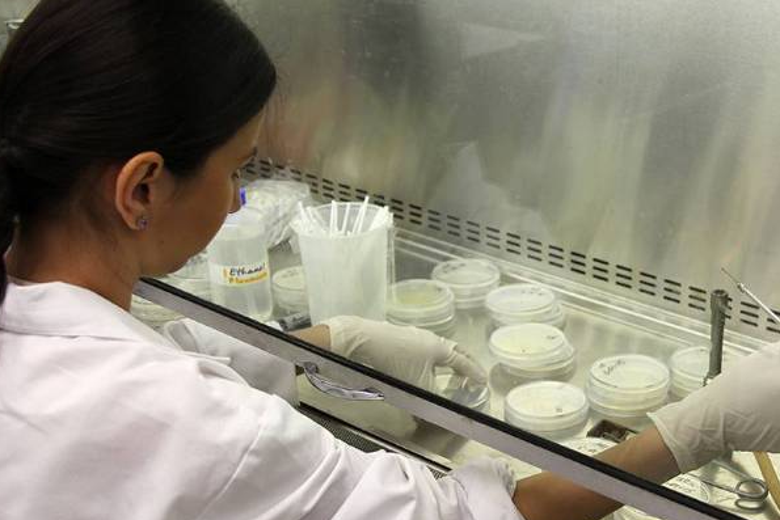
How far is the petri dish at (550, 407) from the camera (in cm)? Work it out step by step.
Edges: (503, 410), (588, 410)
True span ≈ 10.2 cm
Span in the image = 588 − 503 = 85 px
Focal length ≈ 1110 px
Depth = focal length × true span / span in the image = 1110 × 10.2 / 85 = 133.2 cm
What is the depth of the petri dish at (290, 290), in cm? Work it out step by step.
Edges: (289, 266), (289, 315)
True span ≈ 7.1 cm
Span in the image = 315 − 266 = 49 px
Depth = focal length × true span / span in the image = 1110 × 7.1 / 49 = 160.8 cm
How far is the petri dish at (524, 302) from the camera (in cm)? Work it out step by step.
Edges: (484, 303), (562, 305)
True span ≈ 11.3 cm
Span in the image = √((562 − 484)² + (305 − 303)²) = 78 px
Depth = focal length × true span / span in the image = 1110 × 11.3 / 78 = 160.8 cm
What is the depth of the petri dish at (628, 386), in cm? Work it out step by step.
Edges: (586, 386), (670, 386)
True span ≈ 10.3 cm
Span in the image = 670 − 586 = 84 px
Depth = focal length × true span / span in the image = 1110 × 10.3 / 84 = 136.1 cm
